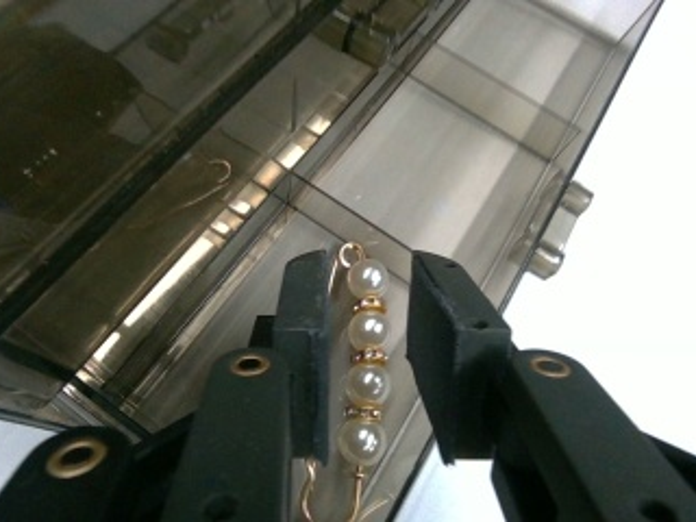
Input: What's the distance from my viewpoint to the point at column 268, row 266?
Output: About 5.5 inches.
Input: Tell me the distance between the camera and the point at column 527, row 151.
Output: Roughly 6.8 inches from the viewpoint.
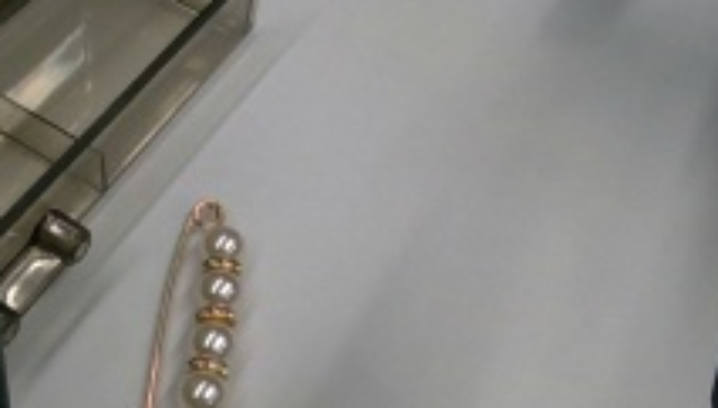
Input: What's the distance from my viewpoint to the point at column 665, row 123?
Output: About 10.0 inches.
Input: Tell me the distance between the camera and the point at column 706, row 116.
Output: Roughly 10.2 inches from the viewpoint.
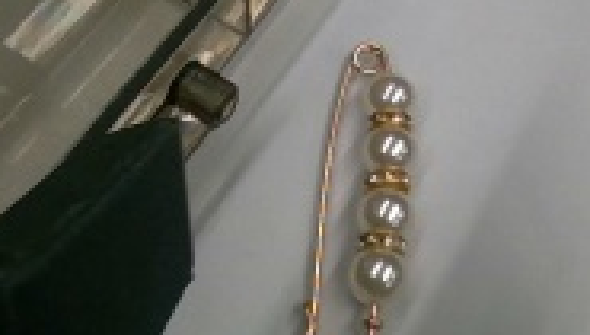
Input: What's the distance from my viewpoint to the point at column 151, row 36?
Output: About 6.4 inches.
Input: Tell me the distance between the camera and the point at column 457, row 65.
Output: Roughly 6.3 inches from the viewpoint.
